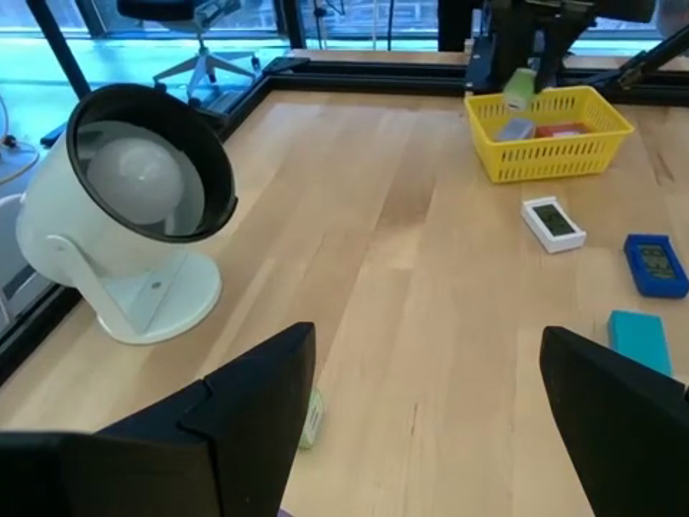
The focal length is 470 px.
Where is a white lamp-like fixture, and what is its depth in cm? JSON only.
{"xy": [128, 198], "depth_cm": 29.6}
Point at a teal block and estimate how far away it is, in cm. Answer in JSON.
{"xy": [635, 329], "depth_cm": 33.7}
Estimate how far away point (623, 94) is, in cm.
61.9
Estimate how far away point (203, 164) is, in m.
0.350
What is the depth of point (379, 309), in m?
0.387
